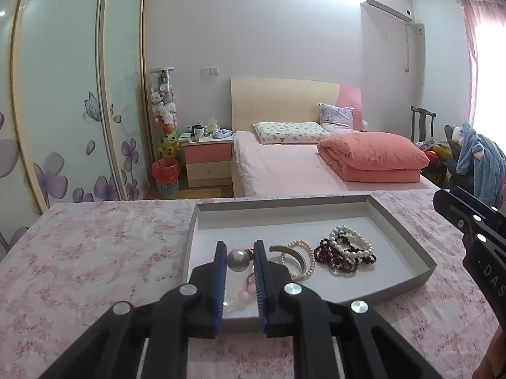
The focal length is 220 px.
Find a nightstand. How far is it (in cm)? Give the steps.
Pixel: (208, 157)
Opposite edges: (206, 137), (209, 185)
Size in the image = sqrt((209 - 206)^2 + (185 - 137)^2) = 48 px
Physical size ≈ 46.1 cm
Distance from the camera = focal length * physical size / size in the image = 220 * 46.1 / 48 = 211.3 cm
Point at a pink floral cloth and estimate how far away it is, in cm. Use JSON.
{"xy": [87, 257], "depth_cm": 27.3}
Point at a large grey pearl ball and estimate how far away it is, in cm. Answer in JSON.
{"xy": [237, 258], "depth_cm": 12.1}
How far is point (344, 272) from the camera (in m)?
0.25
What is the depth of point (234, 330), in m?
0.18
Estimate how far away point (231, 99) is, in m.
2.07
